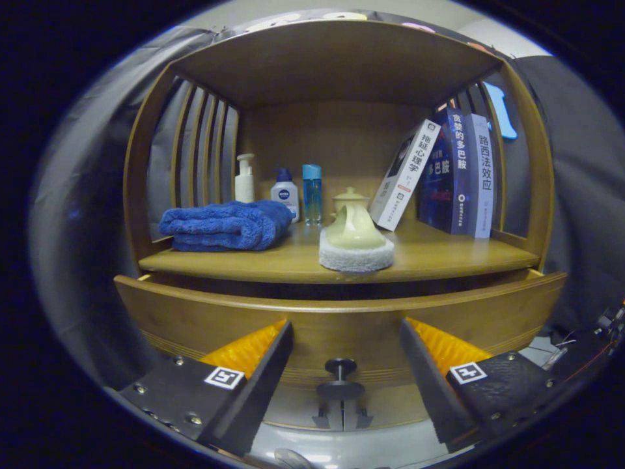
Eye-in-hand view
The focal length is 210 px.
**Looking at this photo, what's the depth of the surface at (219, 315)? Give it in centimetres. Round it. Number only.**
15

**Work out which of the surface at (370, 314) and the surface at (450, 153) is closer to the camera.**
surface at (370, 314)

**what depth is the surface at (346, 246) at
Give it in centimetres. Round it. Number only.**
18

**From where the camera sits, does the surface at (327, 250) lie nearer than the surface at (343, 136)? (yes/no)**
Yes

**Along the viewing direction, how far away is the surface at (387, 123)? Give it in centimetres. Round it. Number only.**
44

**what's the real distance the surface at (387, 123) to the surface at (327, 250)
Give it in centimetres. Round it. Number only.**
45

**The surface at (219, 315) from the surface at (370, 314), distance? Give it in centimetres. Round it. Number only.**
12

